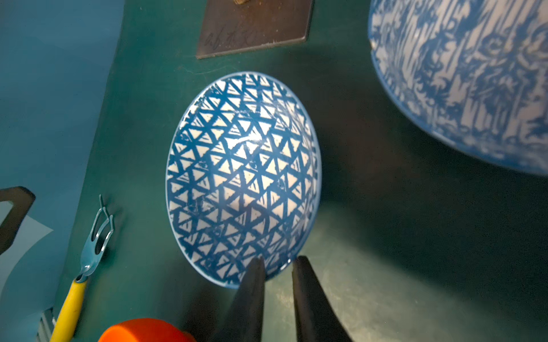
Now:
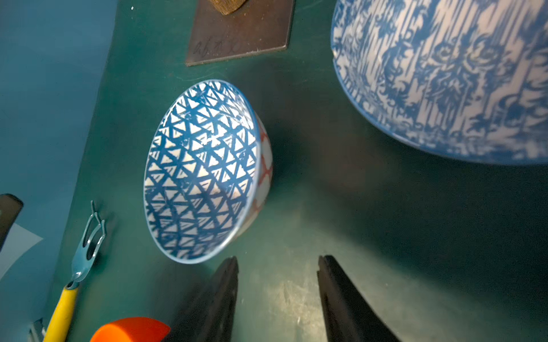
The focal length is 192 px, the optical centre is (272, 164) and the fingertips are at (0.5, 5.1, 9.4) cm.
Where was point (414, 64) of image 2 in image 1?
[456, 58]
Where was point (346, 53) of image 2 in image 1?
[385, 44]
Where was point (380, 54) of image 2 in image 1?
[417, 46]
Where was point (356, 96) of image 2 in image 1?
[399, 95]
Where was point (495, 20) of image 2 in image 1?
out of view
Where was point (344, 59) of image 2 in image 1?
[383, 52]
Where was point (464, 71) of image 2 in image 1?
[519, 67]
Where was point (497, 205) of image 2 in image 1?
out of view
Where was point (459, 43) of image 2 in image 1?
[513, 35]
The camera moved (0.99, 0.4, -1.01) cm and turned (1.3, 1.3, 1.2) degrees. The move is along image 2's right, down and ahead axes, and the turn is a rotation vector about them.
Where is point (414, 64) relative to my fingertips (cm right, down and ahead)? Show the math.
In image 1: (456, 58)
Lens distortion: small
Corrected for the turn = (456, 58) rotated by (-1.3, -1.3, -1.2) degrees = (444, 62)
Parallax in x = 444 − 414 = 30 px
Pixels from centre = 444 − 272 = 172 px
Depth = (focal length × move right − pixels from centre × move ahead) ÷ parallax = (192 × 0.99 − 172 × (-1.01)) ÷ 30 = (190.08 − (-173.72)) ÷ 30 = 363.8 ÷ 30 = 12.1 cm
Right of the camera ≈ 8.9 cm
Down from the camera ≈ -5.9 cm
Offset = (right, down, depth) − fingertips = (8.9, -5.9, 12.1) − (0.5, 5.1, 9.4) = (8.4, -11.0, 2.7) cm
If I closed now, would that point be between the fingertips? no
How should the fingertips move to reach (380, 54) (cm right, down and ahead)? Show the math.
In image 1: (417, 46)
Lens distortion: small
Corrected for the turn = (417, 46) rotated by (-1.3, -1.3, -1.2) degrees = (406, 51)
Parallax in x = 406 − 380 = 26 px
Pixels from centre = 406 − 272 = 134 px
Depth = (focal length × move right − pixels from centre × move ahead) ÷ parallax = (192 × 0.99 − 134 × (-1.01)) ÷ 26 = (190.08 − (-135.34)) ÷ 26 = 325.42 ÷ 26 = 12.5 cm
Right of the camera ≈ 7.0 cm
Down from the camera ≈ -6.7 cm
Offset = (right, down, depth) − fingertips = (7.0, -6.7, 12.5) − (0.5, 5.1, 9.4) = (6.5, -11.8, 3.1) cm
If I closed now, would that point be between the fingertips? no
